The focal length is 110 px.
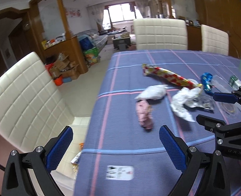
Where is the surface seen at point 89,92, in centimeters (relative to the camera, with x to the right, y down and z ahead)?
(-49.1, -8.7, 166.7)

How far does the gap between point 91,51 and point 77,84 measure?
0.988 metres

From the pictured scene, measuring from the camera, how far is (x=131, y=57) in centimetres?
49.2

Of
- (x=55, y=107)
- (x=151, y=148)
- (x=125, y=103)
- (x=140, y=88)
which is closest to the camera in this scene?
(x=151, y=148)

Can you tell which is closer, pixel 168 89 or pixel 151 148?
pixel 151 148

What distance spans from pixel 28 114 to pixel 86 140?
342 mm

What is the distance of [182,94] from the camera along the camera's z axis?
0.212 metres

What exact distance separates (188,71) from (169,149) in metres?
0.363

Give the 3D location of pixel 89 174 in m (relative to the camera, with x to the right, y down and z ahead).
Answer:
(-0.053, 0.134, 0.145)

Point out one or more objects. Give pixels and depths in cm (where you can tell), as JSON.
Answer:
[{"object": "pink wrapper", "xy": [144, 115]}, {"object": "blue tablecloth", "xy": [116, 108], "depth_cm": 25.6}, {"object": "white label", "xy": [119, 172], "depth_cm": 14.3}, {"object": "cream chair", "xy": [22, 98]}, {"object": "red-yellow wrapper", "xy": [169, 77], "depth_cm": 28.2}]

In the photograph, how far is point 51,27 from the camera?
1.623m

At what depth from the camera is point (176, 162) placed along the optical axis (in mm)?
66

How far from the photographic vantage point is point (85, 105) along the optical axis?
4.768 ft

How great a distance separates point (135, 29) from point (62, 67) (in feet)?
6.117

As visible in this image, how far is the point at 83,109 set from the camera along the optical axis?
4.597ft

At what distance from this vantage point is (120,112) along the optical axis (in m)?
0.246

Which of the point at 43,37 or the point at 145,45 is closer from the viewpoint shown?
the point at 145,45

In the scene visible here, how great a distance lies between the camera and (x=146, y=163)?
14.9 cm
